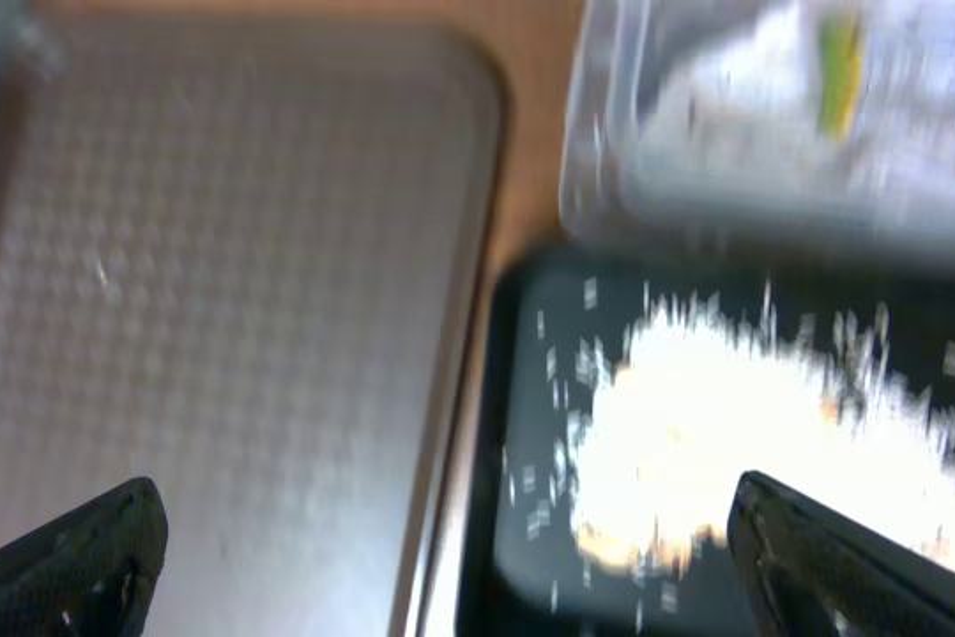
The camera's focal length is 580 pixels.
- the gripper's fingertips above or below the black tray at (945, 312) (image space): below
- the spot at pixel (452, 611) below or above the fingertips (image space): below
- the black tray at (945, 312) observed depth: 23.5 cm
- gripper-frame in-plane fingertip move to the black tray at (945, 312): right by 21.0 cm, down by 2.5 cm
